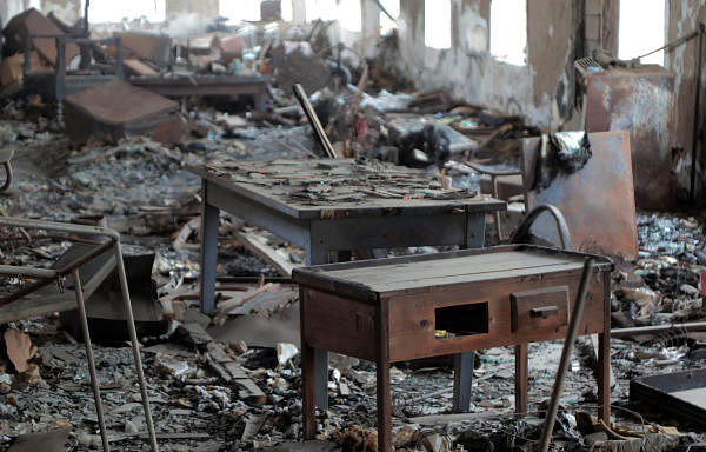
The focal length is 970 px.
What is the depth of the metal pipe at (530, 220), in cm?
444.1
